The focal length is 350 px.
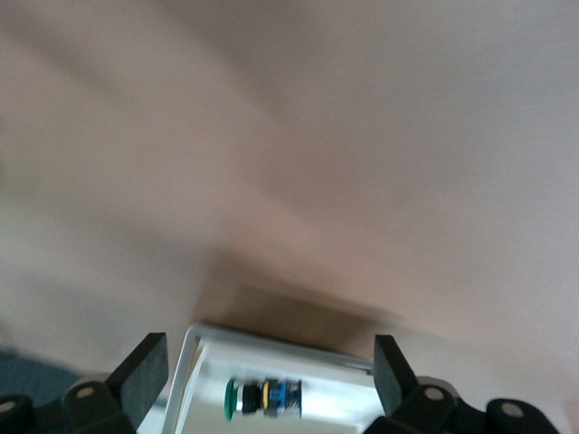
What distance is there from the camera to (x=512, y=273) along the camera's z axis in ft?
1.07

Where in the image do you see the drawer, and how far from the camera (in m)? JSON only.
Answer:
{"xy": [273, 356], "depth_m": 0.483}

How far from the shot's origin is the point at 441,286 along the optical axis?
0.35m

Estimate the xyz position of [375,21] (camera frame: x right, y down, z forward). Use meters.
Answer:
(0.042, -0.100, 0.175)

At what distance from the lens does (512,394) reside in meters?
0.58

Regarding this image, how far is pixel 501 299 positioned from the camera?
0.36m

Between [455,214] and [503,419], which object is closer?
[503,419]

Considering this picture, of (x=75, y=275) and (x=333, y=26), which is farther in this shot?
(x=75, y=275)

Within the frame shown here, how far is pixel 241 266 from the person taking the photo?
0.36 m

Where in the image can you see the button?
[263,398]

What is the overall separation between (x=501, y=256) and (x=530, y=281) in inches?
2.27

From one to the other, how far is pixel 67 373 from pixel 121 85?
2.407 ft

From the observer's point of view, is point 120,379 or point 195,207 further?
point 195,207

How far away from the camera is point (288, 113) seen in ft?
0.72

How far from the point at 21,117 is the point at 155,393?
8.54 inches

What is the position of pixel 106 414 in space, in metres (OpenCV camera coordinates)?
(-0.048, 0.050, 0.090)

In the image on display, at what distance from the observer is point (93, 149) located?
10.05 inches

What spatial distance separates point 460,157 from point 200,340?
383 millimetres

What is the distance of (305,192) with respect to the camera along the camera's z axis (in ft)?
0.88
